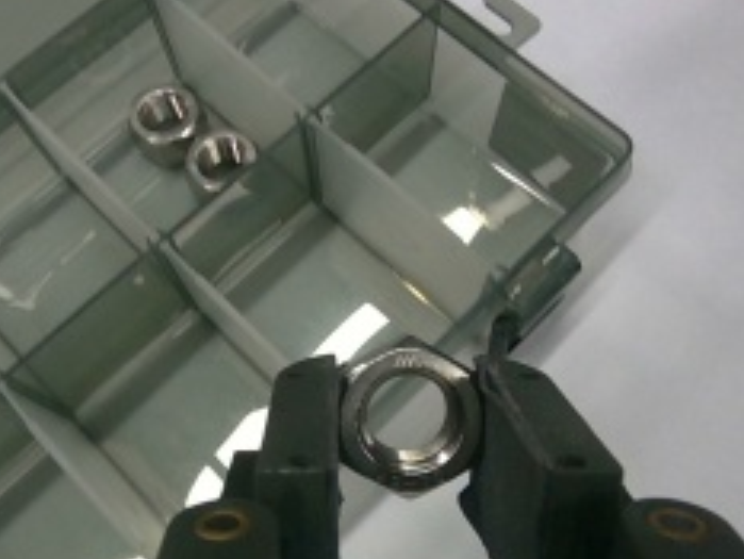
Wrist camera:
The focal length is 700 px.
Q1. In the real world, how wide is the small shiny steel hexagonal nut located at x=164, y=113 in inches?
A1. 0.8in

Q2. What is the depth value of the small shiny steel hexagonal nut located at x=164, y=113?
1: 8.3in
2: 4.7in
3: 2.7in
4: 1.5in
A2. 1: 8.3in

